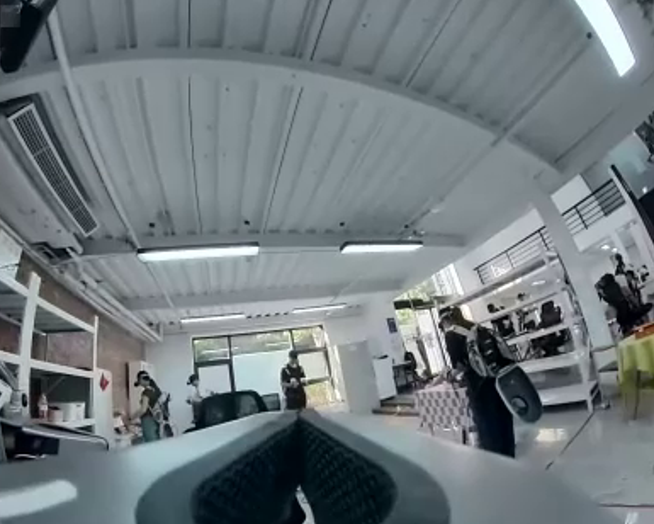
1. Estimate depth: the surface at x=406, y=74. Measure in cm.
Approximately 156.2 cm.
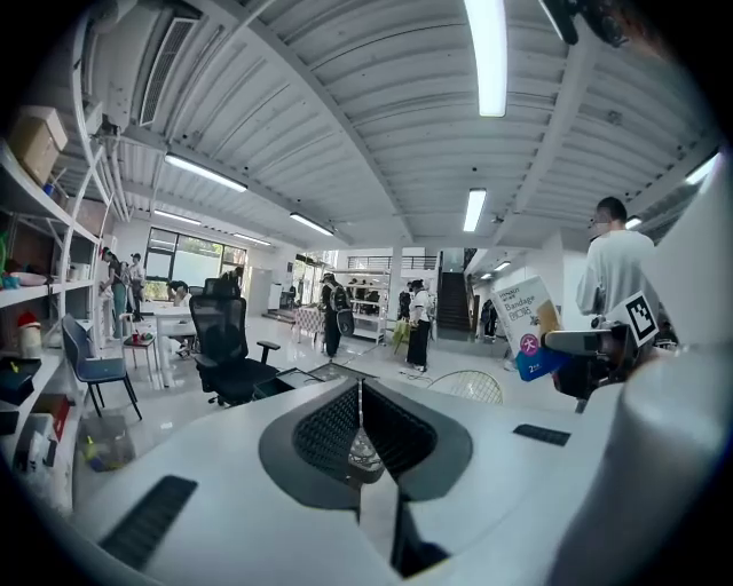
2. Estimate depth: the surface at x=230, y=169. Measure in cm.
Approximately 189.3 cm.
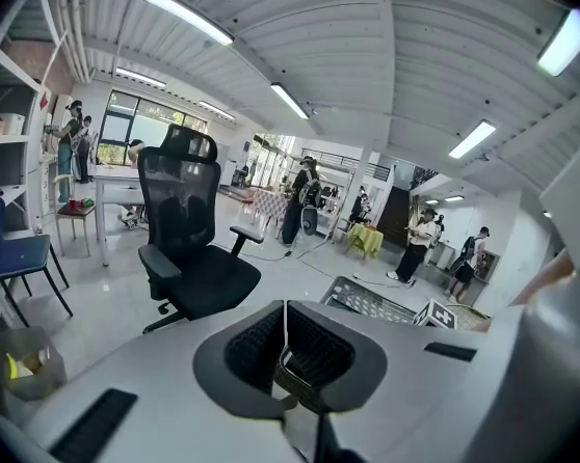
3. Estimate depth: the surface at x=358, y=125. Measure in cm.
Approximately 292.1 cm.
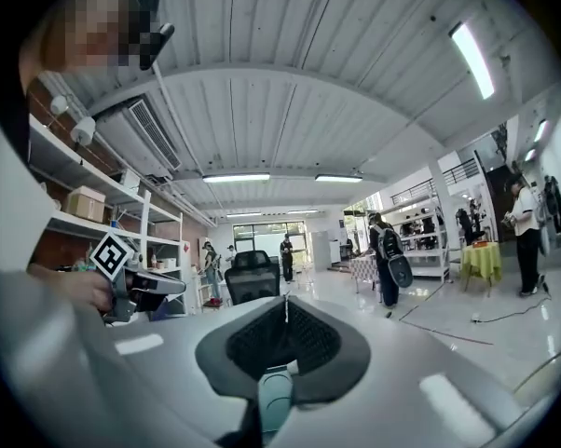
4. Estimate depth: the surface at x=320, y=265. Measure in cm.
Approximately 473.0 cm.
